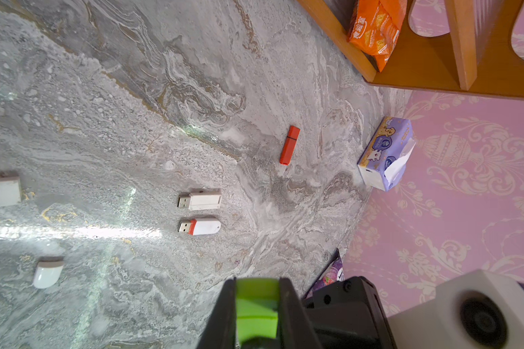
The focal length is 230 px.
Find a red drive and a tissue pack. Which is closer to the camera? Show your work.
Red drive: pixel (293, 133), depth ≈ 33.4 cm
Tissue pack: pixel (383, 161), depth ≈ 48.2 cm
Compare the depths: 33.4 < 48.2
Closer to the camera: red drive
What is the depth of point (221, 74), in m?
0.24
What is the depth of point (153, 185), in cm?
23.0
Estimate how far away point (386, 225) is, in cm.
64.2
